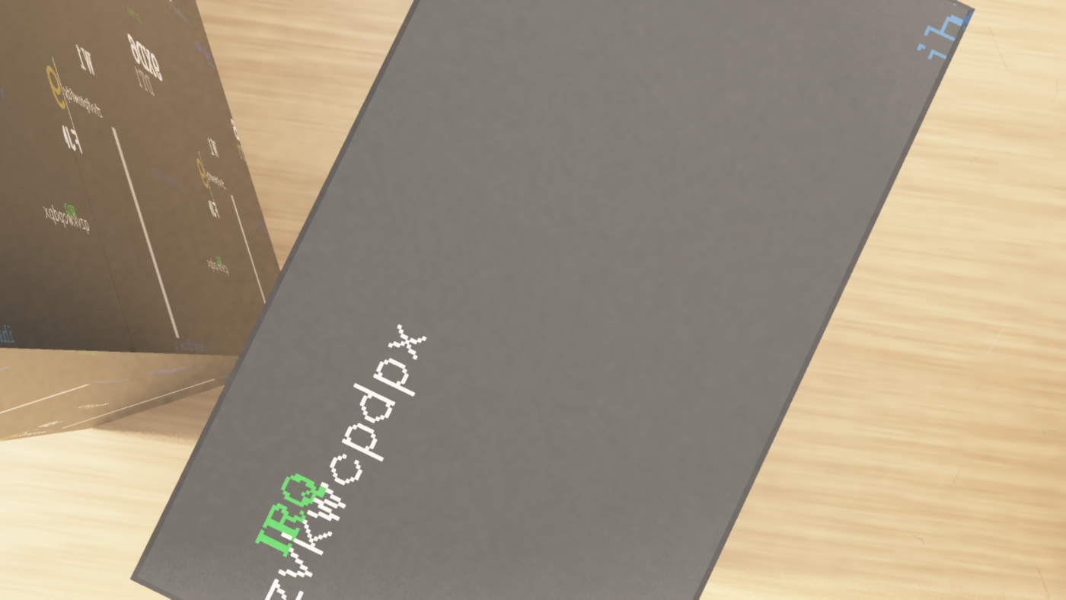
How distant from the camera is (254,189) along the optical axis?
321 mm

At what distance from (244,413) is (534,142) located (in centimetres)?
4.3

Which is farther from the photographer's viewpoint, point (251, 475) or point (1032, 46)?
point (1032, 46)

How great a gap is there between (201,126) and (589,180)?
16.3cm

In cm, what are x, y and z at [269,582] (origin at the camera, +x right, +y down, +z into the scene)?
(-2.8, 3.0, 13.7)

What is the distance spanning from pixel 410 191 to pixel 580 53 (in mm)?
24

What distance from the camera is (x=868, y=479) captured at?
12.55 inches

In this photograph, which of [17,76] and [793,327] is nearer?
[793,327]

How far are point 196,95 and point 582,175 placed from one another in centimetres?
17.0

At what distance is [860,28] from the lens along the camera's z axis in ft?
0.458

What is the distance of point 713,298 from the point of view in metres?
0.138

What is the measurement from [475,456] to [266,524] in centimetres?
2.3

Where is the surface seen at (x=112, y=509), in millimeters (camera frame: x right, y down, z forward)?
(-104, 52, 318)

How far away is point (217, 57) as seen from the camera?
12.76 inches

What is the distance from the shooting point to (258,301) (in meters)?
0.280

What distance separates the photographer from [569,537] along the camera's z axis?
0.137 m

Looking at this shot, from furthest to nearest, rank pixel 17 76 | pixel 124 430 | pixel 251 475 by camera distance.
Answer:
pixel 124 430 > pixel 17 76 > pixel 251 475

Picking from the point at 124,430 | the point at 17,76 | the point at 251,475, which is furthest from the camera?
the point at 124,430

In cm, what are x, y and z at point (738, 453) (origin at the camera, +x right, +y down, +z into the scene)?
(2.2, 1.6, 13.7)

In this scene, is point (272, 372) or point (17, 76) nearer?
point (272, 372)

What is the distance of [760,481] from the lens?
0.319 metres

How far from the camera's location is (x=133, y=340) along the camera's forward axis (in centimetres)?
18.1
